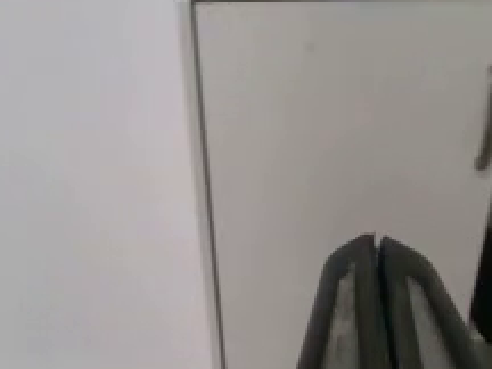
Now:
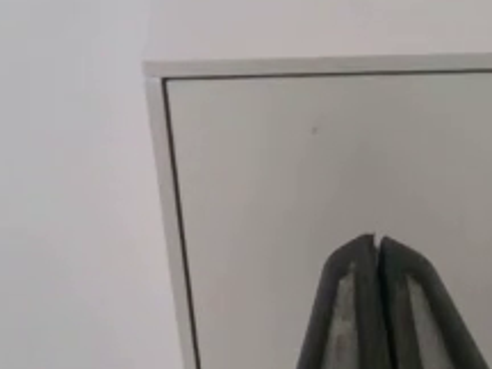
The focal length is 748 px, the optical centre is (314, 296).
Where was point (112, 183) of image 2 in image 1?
[137, 126]
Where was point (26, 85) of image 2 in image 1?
[65, 36]
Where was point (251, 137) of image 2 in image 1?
[261, 51]
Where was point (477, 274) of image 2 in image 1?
[448, 188]
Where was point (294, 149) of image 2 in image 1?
[296, 62]
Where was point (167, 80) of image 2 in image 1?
[195, 3]
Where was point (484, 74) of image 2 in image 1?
[446, 0]
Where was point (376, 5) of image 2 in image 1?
out of view
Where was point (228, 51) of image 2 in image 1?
out of view
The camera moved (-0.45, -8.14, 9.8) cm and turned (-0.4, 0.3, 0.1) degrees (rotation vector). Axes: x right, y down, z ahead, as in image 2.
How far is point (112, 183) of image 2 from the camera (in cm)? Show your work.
In image 1: (137, 126)
Lens distortion: small
With the camera's turn undone = (137, 126) rotated by (0.4, -0.3, -0.1) degrees = (132, 121)
Disparity in y = 121 − 183 = -62 px
Pixels from centre = 121 − 296 = -175 px
Depth = (focal length × move down − pixels from centre × move ahead) ÷ disparity = (748 × (-8.14) − (-175) × 9.8) ÷ (-62) = (-6088.72 − (-1715)) ÷ (-62) = -4373.72 ÷ (-62) = 70.5 cm
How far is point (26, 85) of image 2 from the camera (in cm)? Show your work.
In image 1: (65, 36)
Lens distortion: small
With the camera's turn undone = (65, 36) rotated by (0.4, -0.3, -0.1) degrees = (60, 30)
Disparity in y = 30 − 85 = -55 px
Pixels from centre = 30 − 296 = -266 px
Depth = (focal length × move down − pixels from centre × move ahead) ÷ disparity = (748 × (-8.14) − (-266) × 9.8) ÷ (-55) = (-6088.72 − (-2606.8)) ÷ (-55) = -3481.92 ÷ (-55) = 63.3 cm
